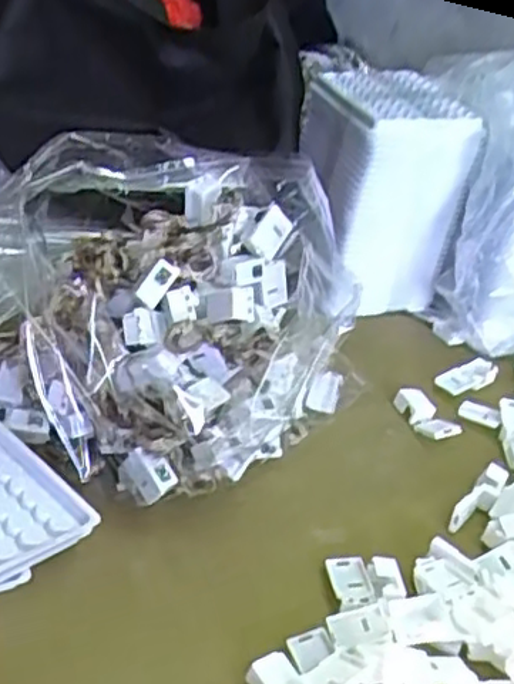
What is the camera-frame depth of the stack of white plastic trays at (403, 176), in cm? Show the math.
Edges: (389, 69), (389, 312)
True size parallel to the image plane ≈ 19.5 cm
Size in the image = 312 - 69 = 243 px
Focal length ≈ 820 px
Distance from the camera = focal length × true size / size in the image = 820 × 19.5 / 243 = 65.8 cm
